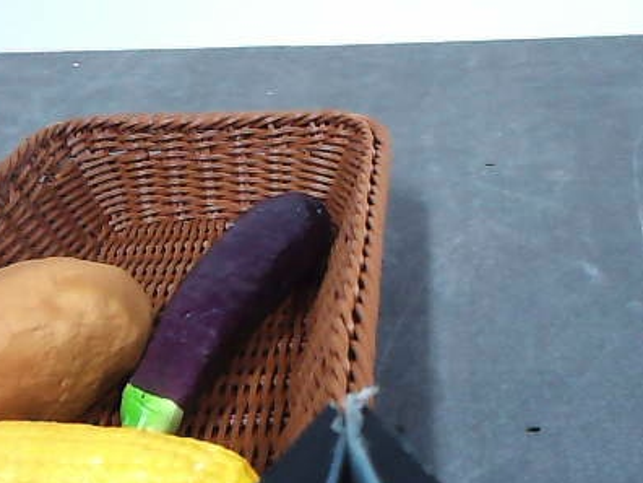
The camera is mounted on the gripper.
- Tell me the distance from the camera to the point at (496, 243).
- 400 mm
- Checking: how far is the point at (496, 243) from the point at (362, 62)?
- 329 mm
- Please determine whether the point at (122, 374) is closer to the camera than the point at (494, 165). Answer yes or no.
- yes
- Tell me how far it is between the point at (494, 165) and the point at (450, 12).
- 274 mm
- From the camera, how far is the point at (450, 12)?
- 701 mm
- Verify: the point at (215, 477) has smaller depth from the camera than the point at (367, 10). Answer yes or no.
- yes
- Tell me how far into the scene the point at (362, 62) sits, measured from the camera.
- 679 mm
